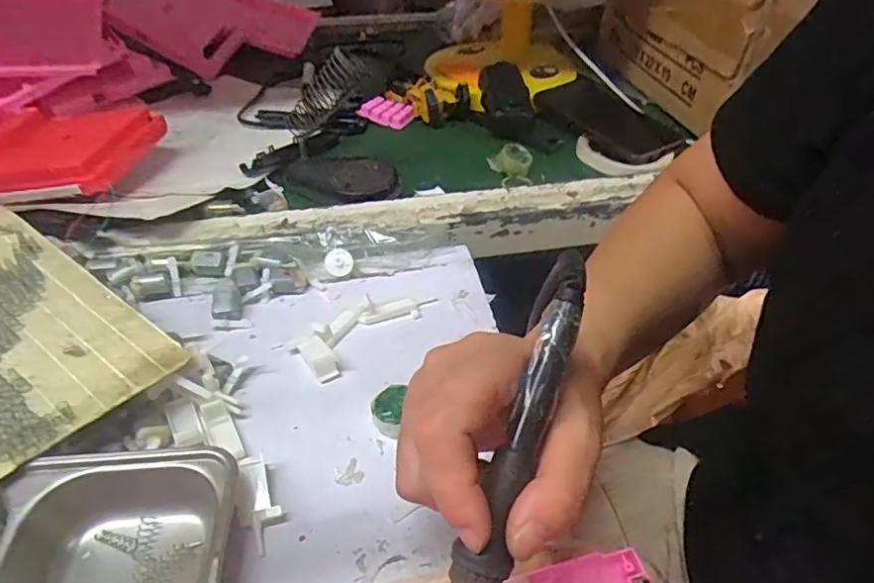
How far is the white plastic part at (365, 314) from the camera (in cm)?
42.6
